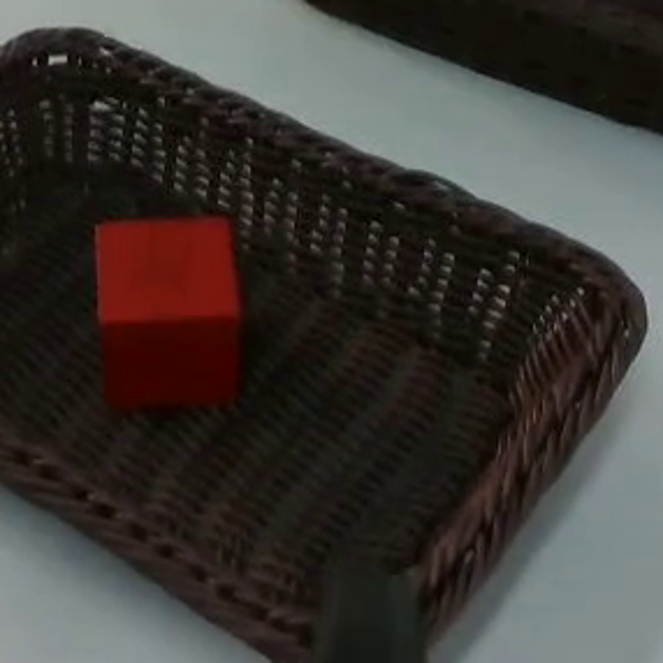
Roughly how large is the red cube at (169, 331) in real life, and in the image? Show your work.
Actual span ≈ 6.8 cm
Edges: (165, 218), (173, 405)
Span in pixels = √((173 − 165)² + (405 − 218)²) = 187 px
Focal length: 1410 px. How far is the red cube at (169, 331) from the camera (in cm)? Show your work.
Depth = focal length × actual span ÷ span in pixels = 1410 × 6.8 ÷ 187 = 51.3 cm
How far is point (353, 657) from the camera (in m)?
0.095
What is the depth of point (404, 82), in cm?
67.3
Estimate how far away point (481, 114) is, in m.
0.655
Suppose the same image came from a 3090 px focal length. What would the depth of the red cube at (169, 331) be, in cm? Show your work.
Depth = focal length × actual span ÷ span in pixels = 3090 × 6.8 ÷ 187 = 112.4 cm
